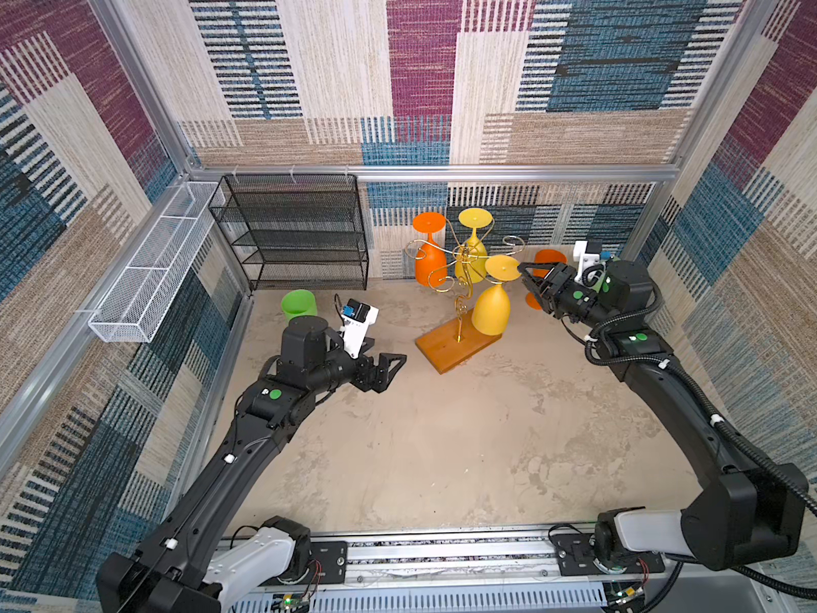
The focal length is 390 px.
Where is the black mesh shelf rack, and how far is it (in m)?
(289, 232), 1.130 m
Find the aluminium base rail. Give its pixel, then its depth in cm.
(500, 573), 73.9 cm
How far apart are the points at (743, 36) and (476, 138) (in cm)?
54.1
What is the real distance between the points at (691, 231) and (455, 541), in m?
0.907
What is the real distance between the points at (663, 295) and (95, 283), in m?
1.306
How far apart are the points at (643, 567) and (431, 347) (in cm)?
64.2
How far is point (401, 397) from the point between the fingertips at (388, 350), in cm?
27.9
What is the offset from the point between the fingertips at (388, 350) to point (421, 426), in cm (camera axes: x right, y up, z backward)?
6.4, -20.0, -19.9
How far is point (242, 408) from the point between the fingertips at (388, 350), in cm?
29.5
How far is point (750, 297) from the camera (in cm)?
78.2
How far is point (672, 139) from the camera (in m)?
0.944
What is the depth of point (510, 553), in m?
0.769
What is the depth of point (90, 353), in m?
0.672
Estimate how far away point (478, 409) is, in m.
0.961
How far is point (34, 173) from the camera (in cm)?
57.7
